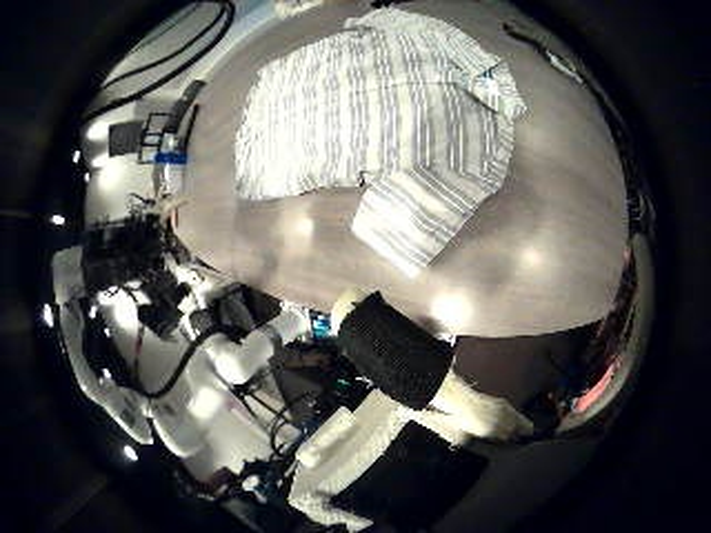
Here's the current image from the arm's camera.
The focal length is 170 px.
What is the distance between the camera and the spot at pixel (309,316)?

Roughly 0.569 m.

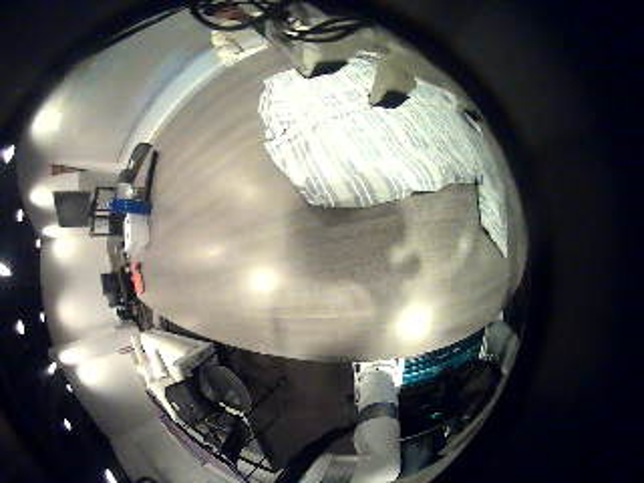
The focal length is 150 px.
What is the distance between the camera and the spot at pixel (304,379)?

Roughly 1.121 m.

